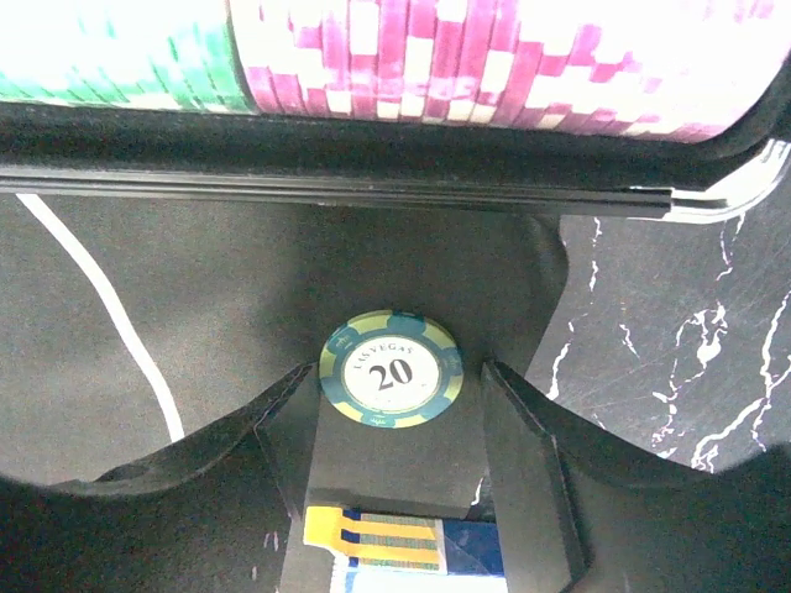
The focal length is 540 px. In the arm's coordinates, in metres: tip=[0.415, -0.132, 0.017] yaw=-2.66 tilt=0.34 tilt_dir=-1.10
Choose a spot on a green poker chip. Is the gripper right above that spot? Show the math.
Green poker chip: pixel (392, 361)
Where the gripper would land: (399, 370)
Gap right in the image ≈ -0.002 m
Gap up in the image ≈ 0.005 m
Image right, in the arm's axes = (cos(yaw), sin(yaw)) = (cos(-2.66), sin(-2.66)) = (-0.886, -0.463)
Image up, in the arm's axes = (-sin(yaw), cos(yaw)) = (0.463, -0.886)
Move = gap right × image right + gap up × image up = -0.002 × (-0.886, -0.463) + 0.005 × (0.463, -0.886) = (0.004, -0.004) m
Goal = tip + move = (0.415, -0.132) + (0.004, -0.004) = (0.419, -0.136) m
Length of the move = √(0.004² + (-0.004)²) = 0.006 m
Lined up (within 0.02 m)? 0.006 < 0.02, so yes
